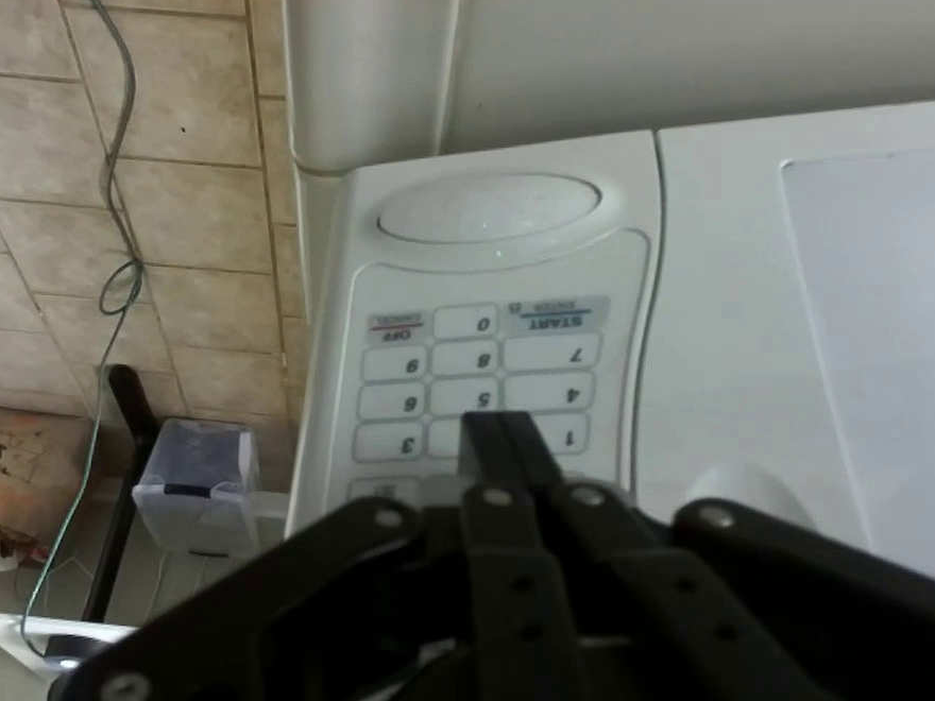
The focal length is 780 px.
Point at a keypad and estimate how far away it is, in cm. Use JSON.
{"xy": [480, 359], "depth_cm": 20.3}
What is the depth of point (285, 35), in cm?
24.5
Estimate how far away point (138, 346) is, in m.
2.086
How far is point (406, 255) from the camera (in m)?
0.229
